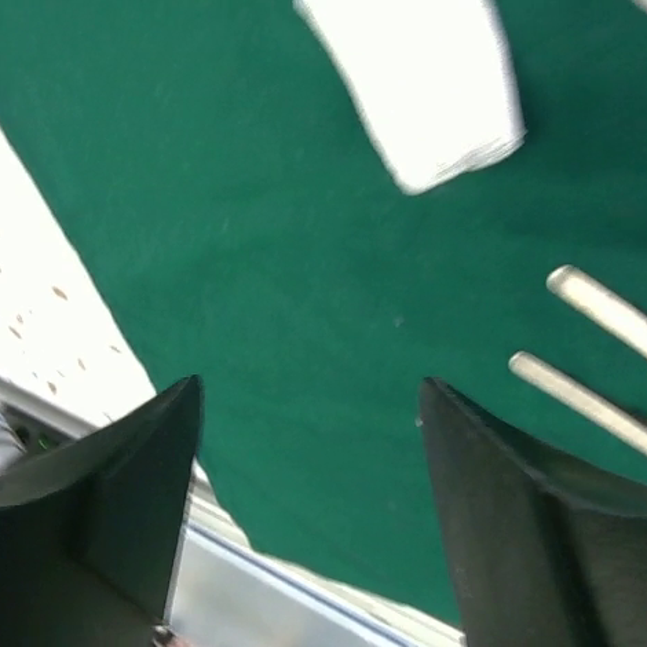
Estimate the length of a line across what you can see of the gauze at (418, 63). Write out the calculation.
Real span ≈ 5.1 cm
Opposite edges: (353, 100), (498, 18)
Apparent span = sqrt((498 - 353)^2 + (100 - 18)^2) = 167 px
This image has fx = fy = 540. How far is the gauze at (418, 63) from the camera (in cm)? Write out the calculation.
Distance from the camera = focal length * real span / apparent span = 540 * 5.1 / 167 = 16.5 cm
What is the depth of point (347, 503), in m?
0.340
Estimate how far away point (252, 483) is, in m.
0.391
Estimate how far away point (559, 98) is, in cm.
14.9
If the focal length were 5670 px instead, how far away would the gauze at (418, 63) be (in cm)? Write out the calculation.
Distance from the camera = focal length * real span / apparent span = 5670 * 5.1 / 167 = 173.2 cm
